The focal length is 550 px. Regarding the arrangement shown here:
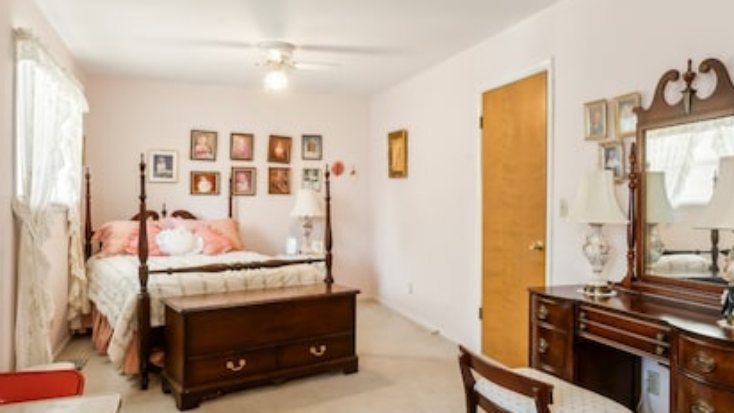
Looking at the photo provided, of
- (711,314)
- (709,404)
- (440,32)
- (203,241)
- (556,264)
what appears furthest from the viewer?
(203,241)

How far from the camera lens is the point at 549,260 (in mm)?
3458

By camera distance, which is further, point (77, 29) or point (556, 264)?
point (77, 29)

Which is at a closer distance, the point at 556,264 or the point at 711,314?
the point at 711,314

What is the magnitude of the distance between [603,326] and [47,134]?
3.35 meters

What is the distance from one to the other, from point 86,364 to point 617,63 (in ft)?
13.5

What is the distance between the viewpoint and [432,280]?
5.09 meters

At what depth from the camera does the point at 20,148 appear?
3.07 meters

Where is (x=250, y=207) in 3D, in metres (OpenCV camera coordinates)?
(-1.27, 0.02, 6.08)

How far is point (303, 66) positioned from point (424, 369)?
2.84 meters

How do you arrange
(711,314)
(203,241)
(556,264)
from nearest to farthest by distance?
(711,314)
(556,264)
(203,241)

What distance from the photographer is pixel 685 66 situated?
2537 millimetres

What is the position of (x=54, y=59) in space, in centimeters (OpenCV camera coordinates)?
(-199, -93, 363)

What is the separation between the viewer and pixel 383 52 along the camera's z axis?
4580 millimetres

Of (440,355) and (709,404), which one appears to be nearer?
(709,404)

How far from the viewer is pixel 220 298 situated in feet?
11.7

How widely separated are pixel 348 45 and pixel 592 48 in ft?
6.39

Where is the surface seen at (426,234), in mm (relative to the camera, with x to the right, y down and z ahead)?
(573, 266, 5193)

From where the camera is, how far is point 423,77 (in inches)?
207

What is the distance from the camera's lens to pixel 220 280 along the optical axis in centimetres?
376

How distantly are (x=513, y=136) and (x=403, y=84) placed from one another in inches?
81.6

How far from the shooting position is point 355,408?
3236mm

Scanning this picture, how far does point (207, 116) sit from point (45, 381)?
165 inches
